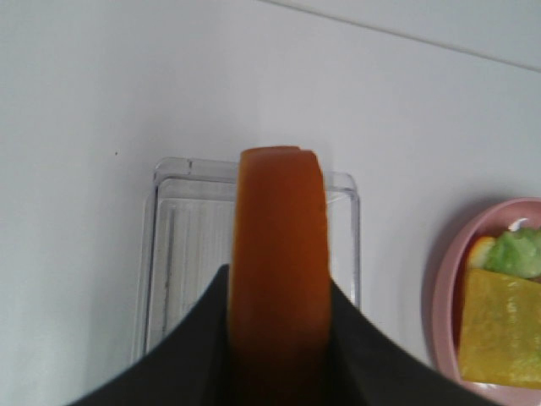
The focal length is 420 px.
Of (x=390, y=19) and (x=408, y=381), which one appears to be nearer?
(x=408, y=381)

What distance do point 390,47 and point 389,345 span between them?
343 mm

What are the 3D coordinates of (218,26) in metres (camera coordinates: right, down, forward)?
(-0.038, -0.119, 0.317)

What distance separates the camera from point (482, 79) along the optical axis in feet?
1.33

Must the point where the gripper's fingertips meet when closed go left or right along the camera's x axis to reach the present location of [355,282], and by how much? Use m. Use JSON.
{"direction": "right", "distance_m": 0.056}

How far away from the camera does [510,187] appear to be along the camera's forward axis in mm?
397

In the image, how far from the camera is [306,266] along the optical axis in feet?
0.27

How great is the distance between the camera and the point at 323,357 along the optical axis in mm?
79

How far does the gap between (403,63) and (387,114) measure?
5.4 centimetres

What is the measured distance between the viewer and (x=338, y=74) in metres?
0.35

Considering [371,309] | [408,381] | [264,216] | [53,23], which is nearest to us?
[408,381]

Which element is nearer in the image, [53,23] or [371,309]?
[53,23]

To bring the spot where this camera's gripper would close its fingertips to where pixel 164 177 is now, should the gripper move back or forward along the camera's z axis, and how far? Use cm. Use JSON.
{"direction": "forward", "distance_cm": 11.8}

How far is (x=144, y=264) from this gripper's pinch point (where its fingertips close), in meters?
0.17

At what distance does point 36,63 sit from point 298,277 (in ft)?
0.85

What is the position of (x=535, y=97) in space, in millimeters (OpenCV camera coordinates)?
(271, -88, 428)

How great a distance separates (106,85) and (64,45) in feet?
0.12

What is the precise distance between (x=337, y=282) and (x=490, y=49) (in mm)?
295

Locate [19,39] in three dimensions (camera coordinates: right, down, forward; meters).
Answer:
(-0.158, -0.092, 0.266)

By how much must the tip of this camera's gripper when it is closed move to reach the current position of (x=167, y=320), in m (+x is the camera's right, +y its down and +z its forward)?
(-0.065, 0.057, 0.150)

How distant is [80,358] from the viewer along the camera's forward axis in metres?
0.25

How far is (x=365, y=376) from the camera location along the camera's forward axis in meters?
0.07

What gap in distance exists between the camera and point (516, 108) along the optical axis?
0.42 m

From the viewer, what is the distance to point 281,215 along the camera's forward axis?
8.5 centimetres

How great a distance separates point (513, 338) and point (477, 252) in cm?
6.9

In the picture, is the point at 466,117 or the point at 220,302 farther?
the point at 466,117

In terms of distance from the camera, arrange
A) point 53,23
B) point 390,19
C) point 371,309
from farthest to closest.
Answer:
point 390,19 → point 371,309 → point 53,23
